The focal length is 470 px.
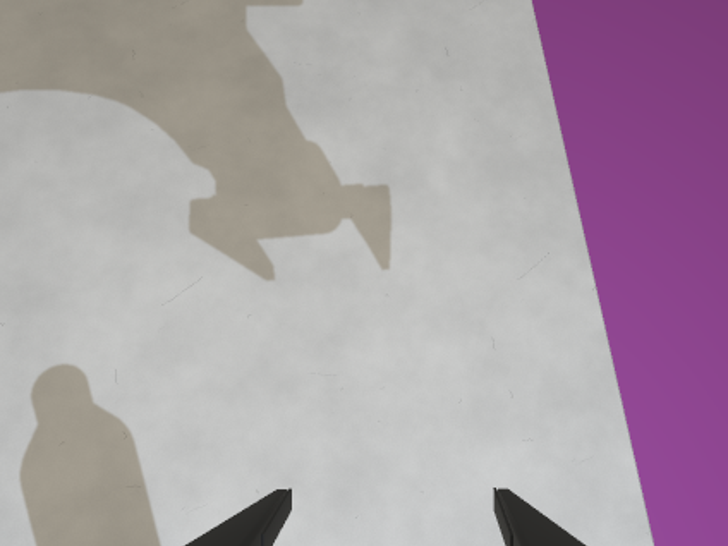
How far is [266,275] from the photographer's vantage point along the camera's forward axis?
34.9 cm

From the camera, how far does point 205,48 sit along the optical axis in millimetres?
412

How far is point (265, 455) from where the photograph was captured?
1.015 feet

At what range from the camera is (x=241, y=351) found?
0.331 metres

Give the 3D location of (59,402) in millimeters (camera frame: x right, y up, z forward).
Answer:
(-195, -85, 319)

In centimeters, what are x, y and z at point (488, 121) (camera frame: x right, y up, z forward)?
(10.5, 12.6, 39.8)

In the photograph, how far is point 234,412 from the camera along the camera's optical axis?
31.8cm

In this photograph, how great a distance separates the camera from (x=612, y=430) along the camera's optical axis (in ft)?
1.042

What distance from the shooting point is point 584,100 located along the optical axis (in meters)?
1.569

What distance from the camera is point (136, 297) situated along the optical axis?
1.122 ft

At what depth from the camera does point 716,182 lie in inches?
58.34
